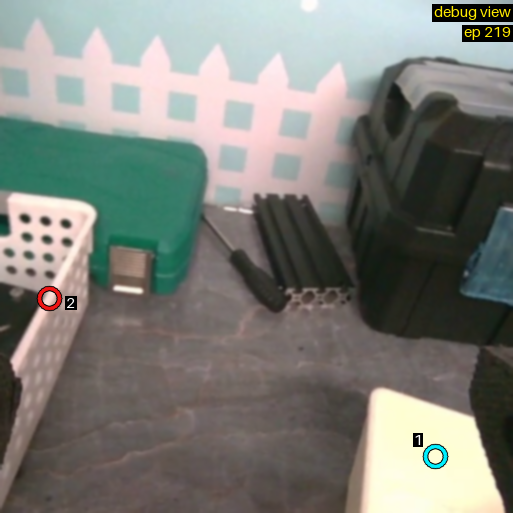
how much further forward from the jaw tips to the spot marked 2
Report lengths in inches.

Roughly 6.1 inches

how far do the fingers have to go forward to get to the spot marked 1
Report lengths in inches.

Roughly 3.9 inches

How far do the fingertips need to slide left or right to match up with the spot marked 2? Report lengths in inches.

4.5 inches left

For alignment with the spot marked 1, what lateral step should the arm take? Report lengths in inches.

3.8 inches right

